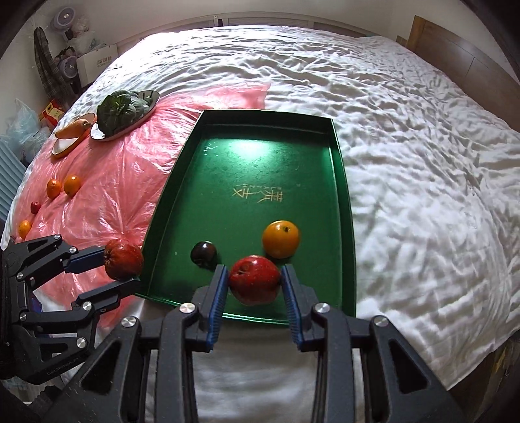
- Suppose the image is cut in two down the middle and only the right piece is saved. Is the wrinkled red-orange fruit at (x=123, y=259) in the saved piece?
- No
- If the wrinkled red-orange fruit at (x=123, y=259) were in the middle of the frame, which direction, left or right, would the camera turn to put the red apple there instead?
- Right
